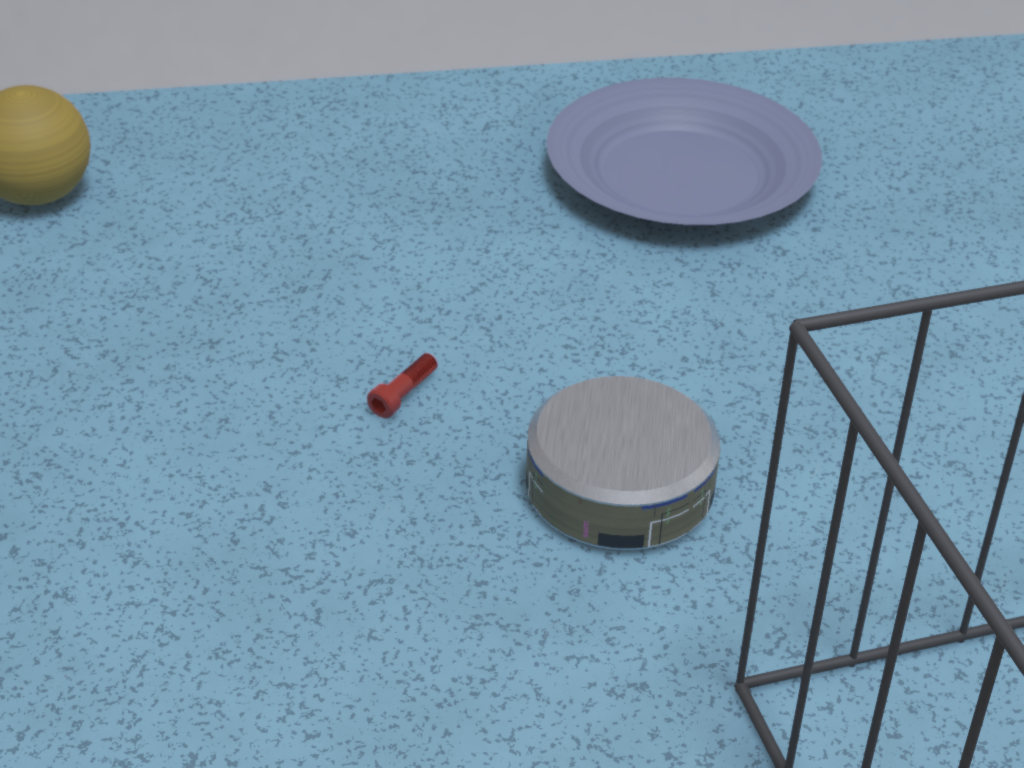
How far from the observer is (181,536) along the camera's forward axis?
771mm

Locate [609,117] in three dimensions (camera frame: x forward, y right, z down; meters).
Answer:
(1.026, 0.056, -0.154)

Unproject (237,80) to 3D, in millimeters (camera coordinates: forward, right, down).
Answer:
(2763, -428, -474)

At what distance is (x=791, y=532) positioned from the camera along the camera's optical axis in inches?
30.75

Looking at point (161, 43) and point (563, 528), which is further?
point (161, 43)

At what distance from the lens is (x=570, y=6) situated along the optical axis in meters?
2.975

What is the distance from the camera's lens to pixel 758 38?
290.4 cm

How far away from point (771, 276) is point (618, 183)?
0.364ft

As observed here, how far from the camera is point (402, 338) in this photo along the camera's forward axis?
0.882 m

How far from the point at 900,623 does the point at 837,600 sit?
200mm

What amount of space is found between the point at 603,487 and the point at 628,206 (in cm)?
24.9

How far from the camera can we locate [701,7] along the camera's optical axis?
9.786 ft

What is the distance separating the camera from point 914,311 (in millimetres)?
602

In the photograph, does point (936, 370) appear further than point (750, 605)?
Yes

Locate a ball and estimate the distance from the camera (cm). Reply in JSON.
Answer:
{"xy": [40, 145], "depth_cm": 92.3}

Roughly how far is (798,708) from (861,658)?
81 mm

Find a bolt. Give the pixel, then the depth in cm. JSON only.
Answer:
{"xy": [400, 386], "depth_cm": 83.4}

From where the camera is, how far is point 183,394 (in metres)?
0.845

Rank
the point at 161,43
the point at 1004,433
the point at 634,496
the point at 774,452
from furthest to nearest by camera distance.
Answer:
the point at 161,43 > the point at 1004,433 > the point at 634,496 > the point at 774,452
